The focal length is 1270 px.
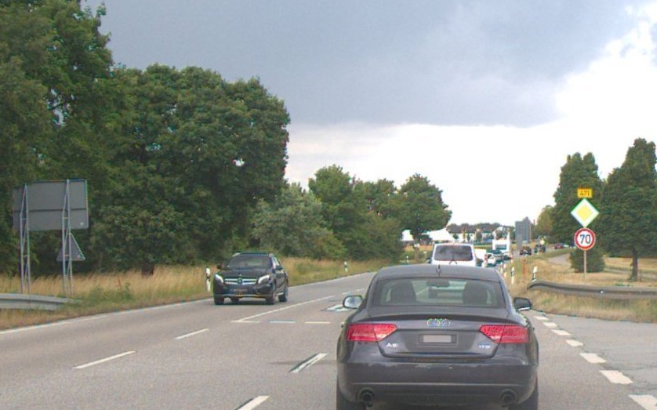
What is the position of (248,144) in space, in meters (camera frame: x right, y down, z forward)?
(-3.76, -2.76, 61.65)

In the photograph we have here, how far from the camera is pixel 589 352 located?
777 inches

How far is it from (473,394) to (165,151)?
51651 millimetres

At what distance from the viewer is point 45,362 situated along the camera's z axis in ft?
58.8

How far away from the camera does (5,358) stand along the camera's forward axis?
61.3 ft

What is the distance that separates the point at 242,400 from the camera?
1337cm

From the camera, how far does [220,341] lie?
870 inches

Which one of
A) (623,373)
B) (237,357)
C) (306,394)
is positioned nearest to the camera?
(306,394)

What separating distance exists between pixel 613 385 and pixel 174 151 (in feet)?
156

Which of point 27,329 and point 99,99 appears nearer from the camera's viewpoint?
point 27,329

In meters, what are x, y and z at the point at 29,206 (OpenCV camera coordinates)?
(-8.33, 0.07, 36.81)

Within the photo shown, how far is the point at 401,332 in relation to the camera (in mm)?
10469

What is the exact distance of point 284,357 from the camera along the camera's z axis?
61.8 ft

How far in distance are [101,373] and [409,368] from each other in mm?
6963

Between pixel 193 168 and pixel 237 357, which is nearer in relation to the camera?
pixel 237 357

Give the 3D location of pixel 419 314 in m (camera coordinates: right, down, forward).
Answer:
(0.75, 0.87, 10.44)

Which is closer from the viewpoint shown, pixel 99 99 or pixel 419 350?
pixel 419 350

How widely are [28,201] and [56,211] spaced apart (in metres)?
0.79

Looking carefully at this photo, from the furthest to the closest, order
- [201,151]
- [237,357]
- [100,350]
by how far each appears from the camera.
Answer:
[201,151] > [100,350] > [237,357]

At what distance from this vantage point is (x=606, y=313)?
30358mm

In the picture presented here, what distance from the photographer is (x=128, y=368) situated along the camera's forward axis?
16934mm

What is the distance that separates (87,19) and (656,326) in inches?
925

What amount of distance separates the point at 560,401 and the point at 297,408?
9.06ft
